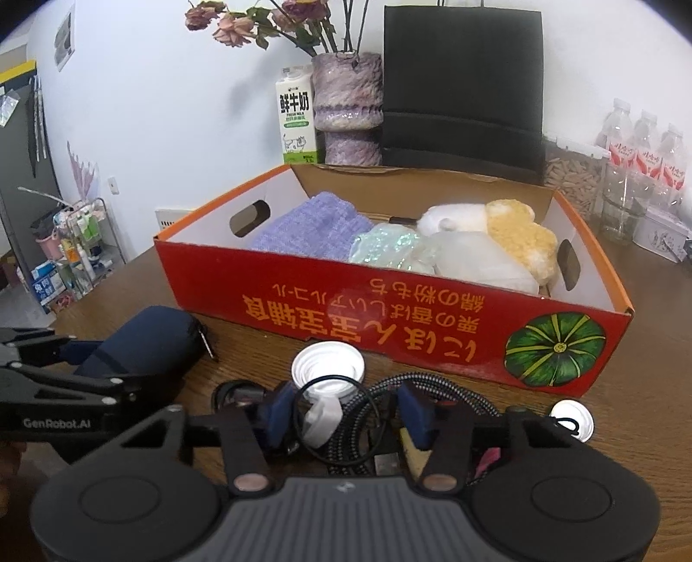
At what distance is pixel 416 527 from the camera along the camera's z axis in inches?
1.73

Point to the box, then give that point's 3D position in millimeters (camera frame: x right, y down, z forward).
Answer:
(389, 320), at (23, 4, 177)

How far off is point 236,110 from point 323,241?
2.189 feet

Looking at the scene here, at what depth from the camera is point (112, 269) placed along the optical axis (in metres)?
1.428

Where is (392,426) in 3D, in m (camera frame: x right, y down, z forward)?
(0.022, 0.056, 0.152)

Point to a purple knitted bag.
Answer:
(315, 227)

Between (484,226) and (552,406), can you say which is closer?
(552,406)

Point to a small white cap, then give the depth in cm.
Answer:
(571,413), 14.5 cm

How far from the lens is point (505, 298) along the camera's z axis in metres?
0.141

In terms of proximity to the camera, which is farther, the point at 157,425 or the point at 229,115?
the point at 229,115

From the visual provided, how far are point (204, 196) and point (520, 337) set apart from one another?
3.355 ft

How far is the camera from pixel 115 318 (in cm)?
26.2

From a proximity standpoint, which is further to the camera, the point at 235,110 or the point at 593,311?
the point at 235,110

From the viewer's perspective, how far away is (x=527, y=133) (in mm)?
362

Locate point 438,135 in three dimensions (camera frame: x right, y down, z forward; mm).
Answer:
(142, -277, 434)

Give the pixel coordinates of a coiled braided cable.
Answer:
(359,432)

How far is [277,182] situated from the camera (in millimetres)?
355

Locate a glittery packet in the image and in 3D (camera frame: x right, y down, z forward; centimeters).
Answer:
(389,248), at (2.7, -4.1, 20.6)

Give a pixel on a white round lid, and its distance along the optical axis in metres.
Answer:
(327,367), 0.181 metres

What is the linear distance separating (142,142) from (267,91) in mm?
651

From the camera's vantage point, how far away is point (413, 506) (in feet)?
0.161

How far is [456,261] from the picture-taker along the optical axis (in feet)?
0.684

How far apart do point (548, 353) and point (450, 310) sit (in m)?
0.063
